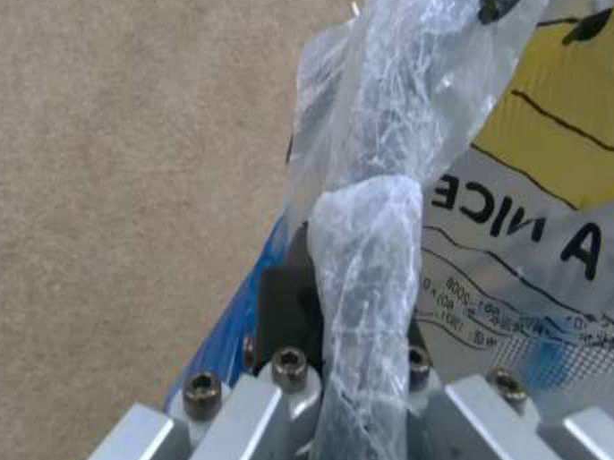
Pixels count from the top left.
> Hey, which is nearer the camera, the point at (x=402, y=247) or the point at (x=51, y=187)? Reply in plain English.
That's the point at (x=402, y=247).
> Quick one: depth of the point at (x=550, y=217)? In inches, please. Reply in plain English.
7.3in or so.
> depth of the point at (x=388, y=211)
In inches, please. Reply in plain English.
Around 3.7in.
